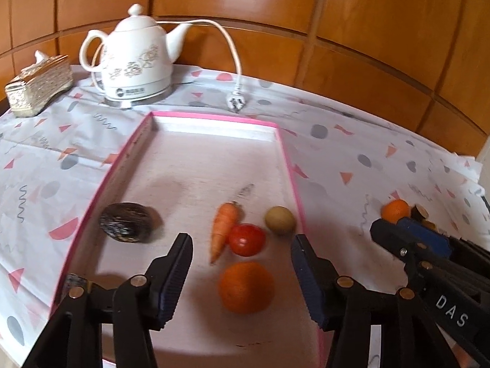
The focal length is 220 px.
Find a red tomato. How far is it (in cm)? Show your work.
Pixel: (245, 237)
Edge pixels: (228, 240), (265, 240)
Size in the image = 265 - 228 = 37 px
Actual size ≈ 3.0 cm
Distance = focal length × actual size / size in the image = 220 × 3.0 / 37 = 17.8 cm
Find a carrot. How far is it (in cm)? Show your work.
Pixel: (227, 214)
Edge pixels: (211, 264), (232, 202)
Size in the image = √((232 - 211)² + (264 - 202)²) = 65 px
Actual size ≈ 5.8 cm
Distance = focal length × actual size / size in the image = 220 × 5.8 / 65 = 19.6 cm
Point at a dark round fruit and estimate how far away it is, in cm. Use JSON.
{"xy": [123, 221], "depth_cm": 15.3}
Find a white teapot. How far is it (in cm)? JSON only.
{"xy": [139, 53], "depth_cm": 31.0}
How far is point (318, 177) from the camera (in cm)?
29.2
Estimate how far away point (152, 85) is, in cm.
36.4
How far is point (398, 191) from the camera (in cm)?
31.0
